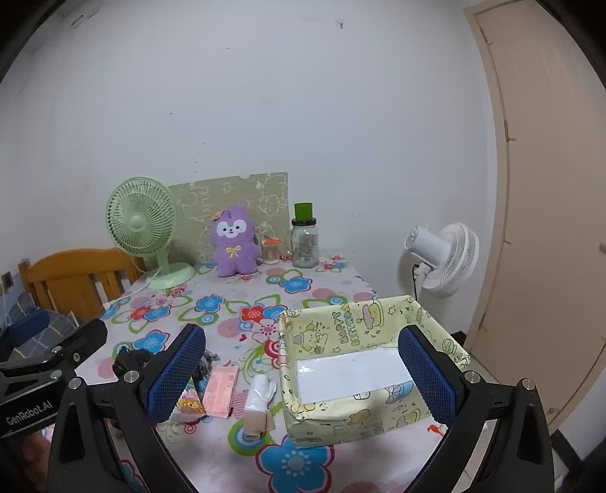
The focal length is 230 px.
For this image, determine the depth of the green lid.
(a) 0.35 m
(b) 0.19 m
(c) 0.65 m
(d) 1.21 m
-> (c)
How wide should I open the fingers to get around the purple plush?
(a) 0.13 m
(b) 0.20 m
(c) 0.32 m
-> (a)
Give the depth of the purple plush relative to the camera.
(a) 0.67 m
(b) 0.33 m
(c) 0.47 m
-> (a)
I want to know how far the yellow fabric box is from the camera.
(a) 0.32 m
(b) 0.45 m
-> (a)
